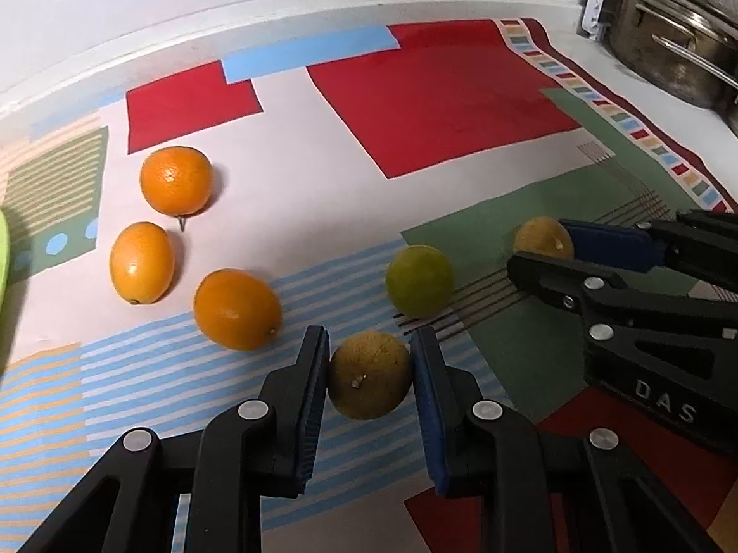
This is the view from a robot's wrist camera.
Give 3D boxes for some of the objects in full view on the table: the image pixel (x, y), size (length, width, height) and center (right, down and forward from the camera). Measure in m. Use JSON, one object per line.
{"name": "orange fruit", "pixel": [235, 309], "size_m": [0.031, 0.025, 0.026], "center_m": [-0.049, 0.017, 0.143]}
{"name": "orange fruit", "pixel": [142, 259], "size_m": [0.030, 0.028, 0.028], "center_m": [-0.099, -0.001, 0.153]}
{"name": "green lime", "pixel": [419, 279], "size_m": [0.024, 0.024, 0.023], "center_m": [0.019, 0.005, 0.155]}

